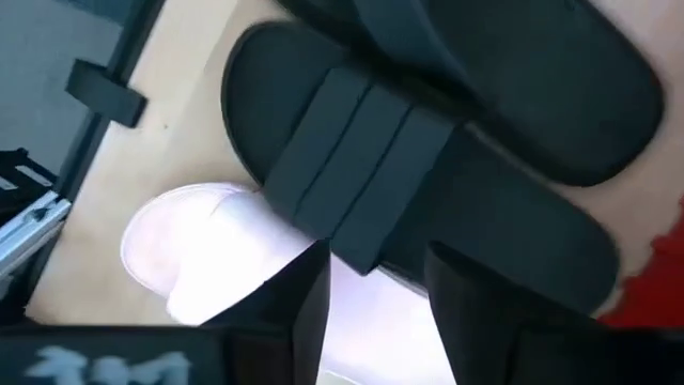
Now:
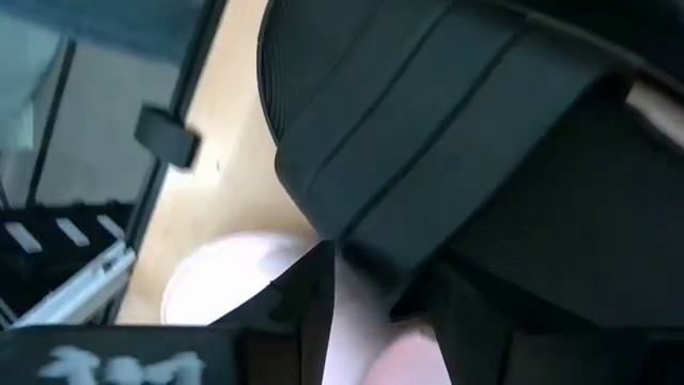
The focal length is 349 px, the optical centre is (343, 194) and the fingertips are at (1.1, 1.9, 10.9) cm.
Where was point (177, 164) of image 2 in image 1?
[121, 121]
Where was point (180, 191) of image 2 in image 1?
[124, 147]
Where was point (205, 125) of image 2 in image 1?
[151, 89]
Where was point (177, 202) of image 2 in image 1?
[122, 157]
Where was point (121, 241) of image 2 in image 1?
[51, 190]
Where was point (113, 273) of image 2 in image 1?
[47, 223]
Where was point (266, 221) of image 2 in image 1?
[213, 174]
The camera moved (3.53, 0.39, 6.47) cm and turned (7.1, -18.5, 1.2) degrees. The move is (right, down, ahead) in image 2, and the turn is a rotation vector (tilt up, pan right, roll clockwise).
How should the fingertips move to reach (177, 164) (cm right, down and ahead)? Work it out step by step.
Match in image 1: (121, 121)
Lens distortion: small
Without the rotation = (121, 121) rotated by (-7.1, 18.5, -1.2) degrees = (258, 175)
Disparity in x = 258 - 177 = 81 px
Pixels from centre = 258 - 343 = -85 px
Depth = (focal length * move right - pixels from centre * move ahead) / disparity = (349 * 3.53 - (-85) * 6.47) / 81 = (1231.97 - (-549.95)) / 81 = 1781.92 / 81 = 22.0 cm
Right of the camera = (x - centre x) * depth / focal length = (177 - 343) * 22.0 / 349 = -10.5 cm
Down from the camera = (y - centre y) * depth / focal length = (164 - 194) * 22.0 / 349 = -1.9 cm
From the fingertips = (right, down, depth) - fingertips = (-10.5, -1.9, 22.0) - (1.1, 1.9, 10.9) = (-11.6, -3.8, 11.1) cm
Would the fingertips close on that exact spot? no
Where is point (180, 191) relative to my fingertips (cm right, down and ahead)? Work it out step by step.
Match in image 1: (124, 147)
Lens distortion: small
Without the rotation = (124, 147) rotated by (-7.1, 18.5, -1.2) degrees = (259, 197)
Disparity in x = 259 - 180 = 79 px
Pixels from centre = 259 - 343 = -84 px
Depth = (focal length * move right - pixels from centre * move ahead) / disparity = (349 * 3.53 - (-84) * 6.47) / 79 = (1231.97 - (-543.48)) / 79 = 1775.45 / 79 = 22.5 cm
Right of the camera = (x - centre x) * depth / focal length = (180 - 343) * 22.5 / 349 = -10.5 cm
Down from the camera = (y - centre y) * depth / focal length = (191 - 194) * 22.5 / 349 = -0.2 cm
From the fingertips = (right, down, depth) - fingertips = (-10.5, -0.2, 22.5) - (1.1, 1.9, 10.9) = (-11.6, -2.1, 11.6) cm
Would the fingertips close on that exact spot? no
